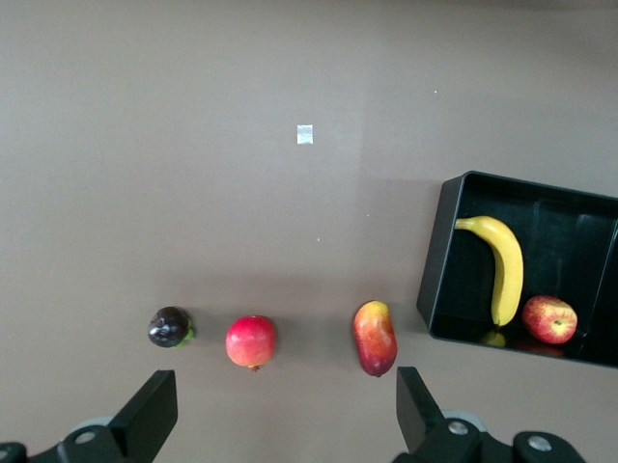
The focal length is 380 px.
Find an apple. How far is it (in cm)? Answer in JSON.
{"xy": [549, 318], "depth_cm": 56.4}
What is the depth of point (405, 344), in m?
0.631
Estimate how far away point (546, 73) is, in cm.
58.0
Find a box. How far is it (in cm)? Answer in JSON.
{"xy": [434, 279], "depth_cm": 55.3}
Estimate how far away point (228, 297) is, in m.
0.616
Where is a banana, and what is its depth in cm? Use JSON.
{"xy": [503, 265], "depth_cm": 58.4}
